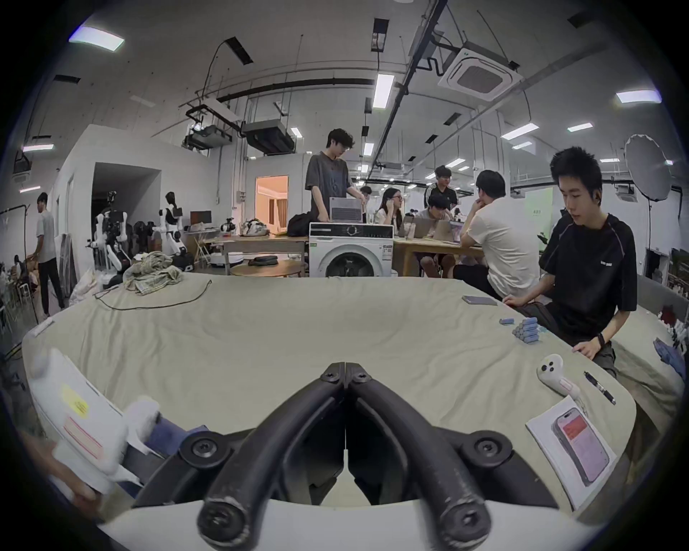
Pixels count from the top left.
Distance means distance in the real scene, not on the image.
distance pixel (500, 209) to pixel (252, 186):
6.68 m
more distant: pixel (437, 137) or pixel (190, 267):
pixel (437, 137)
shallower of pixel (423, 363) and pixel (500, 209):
pixel (423, 363)
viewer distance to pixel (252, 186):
5.77 m
